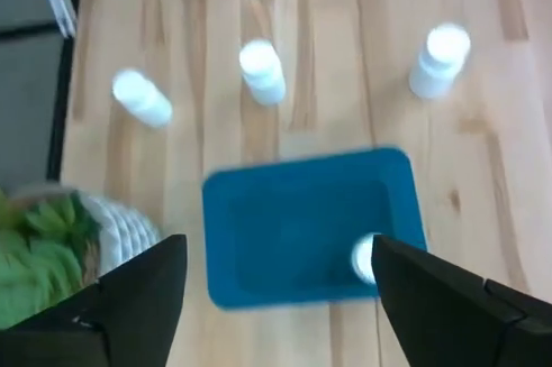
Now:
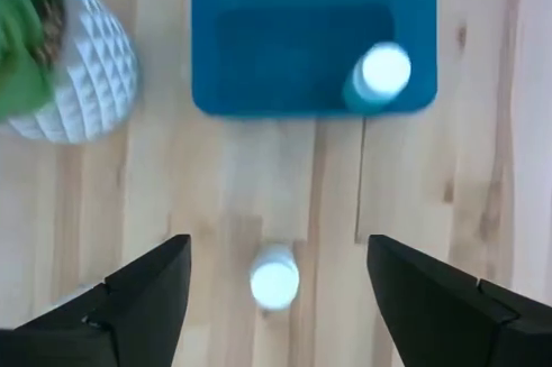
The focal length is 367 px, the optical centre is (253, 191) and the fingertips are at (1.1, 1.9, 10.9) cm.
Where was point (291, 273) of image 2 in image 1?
out of view
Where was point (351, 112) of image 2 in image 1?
[363, 293]
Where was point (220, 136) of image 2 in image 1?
[239, 329]
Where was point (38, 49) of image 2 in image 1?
[79, 281]
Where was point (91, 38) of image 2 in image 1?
[120, 241]
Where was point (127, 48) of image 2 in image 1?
[149, 232]
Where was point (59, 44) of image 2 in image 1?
[98, 260]
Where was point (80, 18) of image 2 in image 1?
[109, 232]
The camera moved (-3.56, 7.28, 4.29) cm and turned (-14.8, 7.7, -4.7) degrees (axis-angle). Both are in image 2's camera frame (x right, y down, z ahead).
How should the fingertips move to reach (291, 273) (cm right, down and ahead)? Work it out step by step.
Same point in image 1: out of view, so can't triangulate
Depth by eye ~ 27.7 cm
Right of the camera = (x - centre x) * depth / focal length = (291 - 253) * 27.7 / 367 = 2.9 cm
Down from the camera = (y - centre y) * depth / focal length = (273 - 191) * 27.7 / 367 = 6.2 cm
Offset = (right, down, depth) - fingertips = (2.9, 6.2, 27.7) - (1.1, 1.9, 10.9) = (1.8, 4.3, 16.8) cm
Between the fingers? no
